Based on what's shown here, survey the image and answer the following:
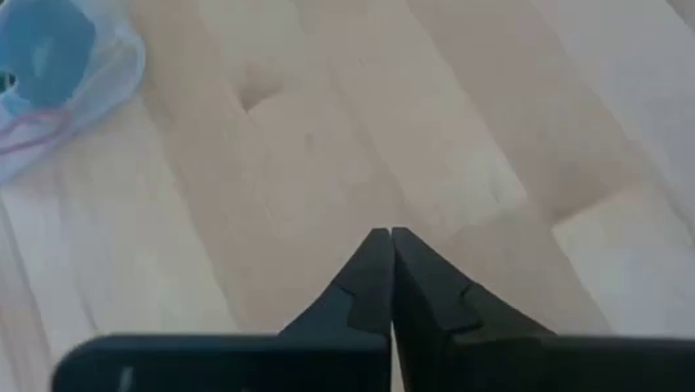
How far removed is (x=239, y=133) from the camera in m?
0.207

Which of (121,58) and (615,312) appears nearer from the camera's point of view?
(615,312)

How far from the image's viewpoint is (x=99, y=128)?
8.71 inches

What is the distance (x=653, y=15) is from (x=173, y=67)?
8.85 inches

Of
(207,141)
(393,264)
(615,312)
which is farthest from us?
(207,141)

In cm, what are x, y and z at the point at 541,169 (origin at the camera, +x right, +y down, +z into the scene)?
(8.2, -1.1, 18.1)

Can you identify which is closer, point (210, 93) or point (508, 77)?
point (508, 77)

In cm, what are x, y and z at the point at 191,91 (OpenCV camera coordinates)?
(-7.9, -5.3, 21.5)

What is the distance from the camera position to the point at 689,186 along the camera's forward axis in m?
0.170

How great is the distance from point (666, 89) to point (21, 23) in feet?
0.845

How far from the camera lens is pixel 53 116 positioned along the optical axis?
0.211 metres

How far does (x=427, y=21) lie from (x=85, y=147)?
18.5cm

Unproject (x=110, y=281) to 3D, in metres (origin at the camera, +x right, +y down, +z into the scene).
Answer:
(-0.115, 0.042, 0.208)

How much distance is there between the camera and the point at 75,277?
211mm

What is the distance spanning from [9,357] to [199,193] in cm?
12.6

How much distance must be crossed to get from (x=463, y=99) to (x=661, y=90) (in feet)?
0.264

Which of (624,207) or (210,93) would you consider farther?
(210,93)

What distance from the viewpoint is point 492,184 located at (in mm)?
183

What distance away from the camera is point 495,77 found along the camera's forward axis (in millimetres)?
190

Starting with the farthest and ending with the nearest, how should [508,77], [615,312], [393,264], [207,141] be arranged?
[207,141] > [508,77] > [615,312] > [393,264]

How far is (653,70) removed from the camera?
0.178 metres

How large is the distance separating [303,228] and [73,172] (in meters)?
0.128

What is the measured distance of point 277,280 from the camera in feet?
0.635
